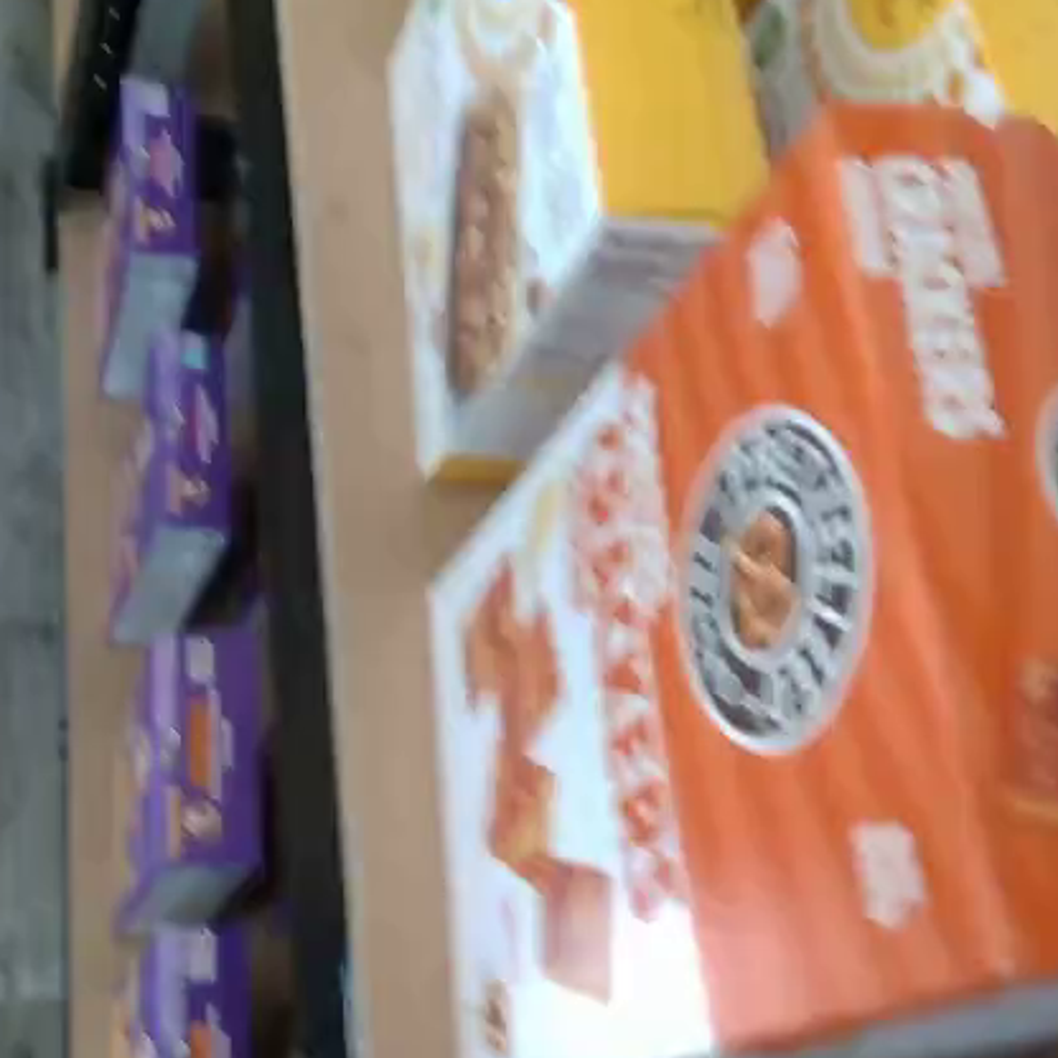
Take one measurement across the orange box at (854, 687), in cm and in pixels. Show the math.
Physical size: about 13.9 cm
Endpoints: (815, 124), (877, 1020)
Apparent size = sqrt((877 - 815)^2 + (1020 - 124)^2) = 898 px
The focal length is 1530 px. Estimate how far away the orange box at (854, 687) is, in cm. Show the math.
Depth = focal length * physical size / apparent size = 1530 * 13.9 / 898 = 23.7 cm
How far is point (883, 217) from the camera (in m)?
0.241
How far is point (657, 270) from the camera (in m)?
0.346
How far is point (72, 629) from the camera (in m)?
1.086
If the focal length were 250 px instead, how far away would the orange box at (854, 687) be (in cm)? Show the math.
Depth = focal length * physical size / apparent size = 250 * 13.9 / 898 = 3.9 cm
